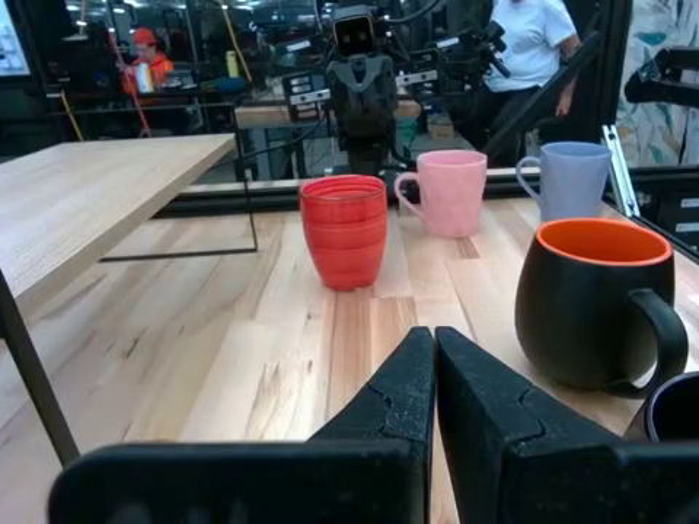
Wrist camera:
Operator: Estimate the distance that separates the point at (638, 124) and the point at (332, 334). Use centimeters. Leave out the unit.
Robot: 377.5
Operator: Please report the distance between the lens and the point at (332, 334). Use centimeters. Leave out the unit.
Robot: 42.3
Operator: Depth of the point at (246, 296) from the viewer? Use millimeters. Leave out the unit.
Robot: 500
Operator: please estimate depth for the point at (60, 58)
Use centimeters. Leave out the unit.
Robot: 358.0
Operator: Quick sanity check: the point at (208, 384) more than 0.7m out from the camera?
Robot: no
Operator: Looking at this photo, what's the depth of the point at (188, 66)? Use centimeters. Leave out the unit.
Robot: 367.4
